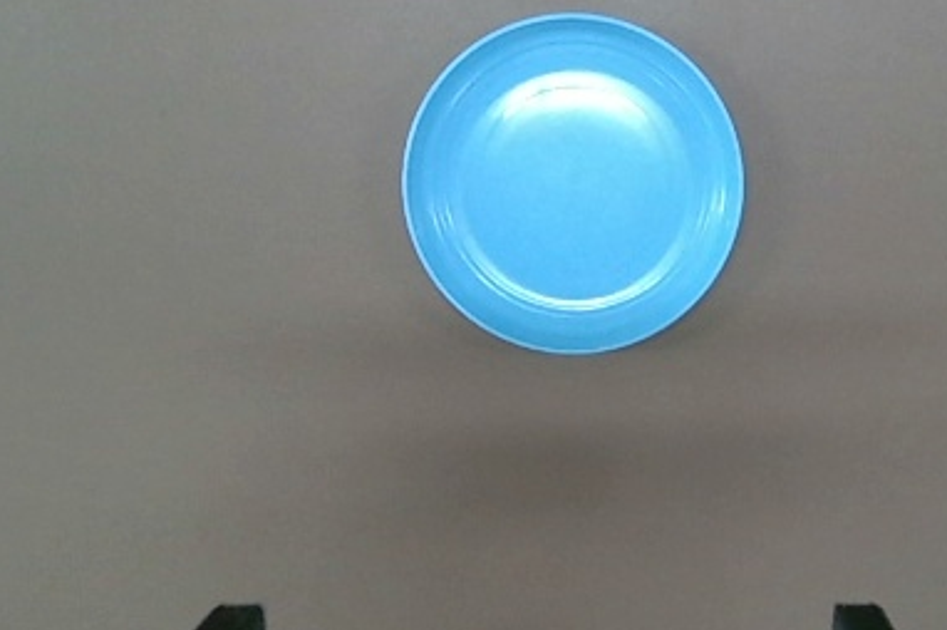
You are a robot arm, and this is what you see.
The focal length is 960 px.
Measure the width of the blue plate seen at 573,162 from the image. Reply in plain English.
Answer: Probably around 197 millimetres.
